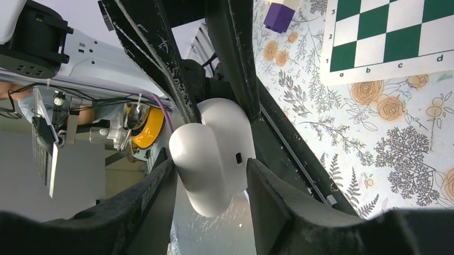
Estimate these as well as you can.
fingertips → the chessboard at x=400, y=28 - 30.4 centimetres
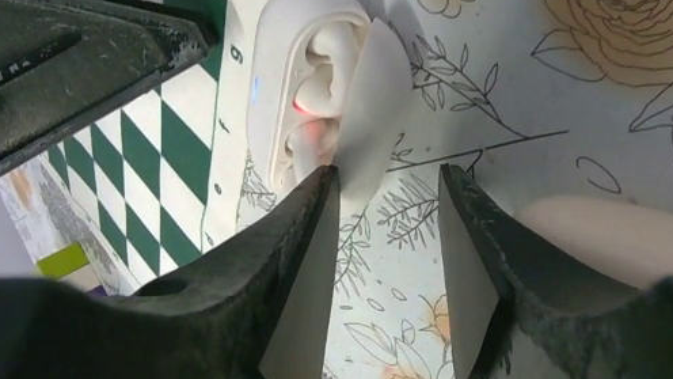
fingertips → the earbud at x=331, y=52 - 3.5 centimetres
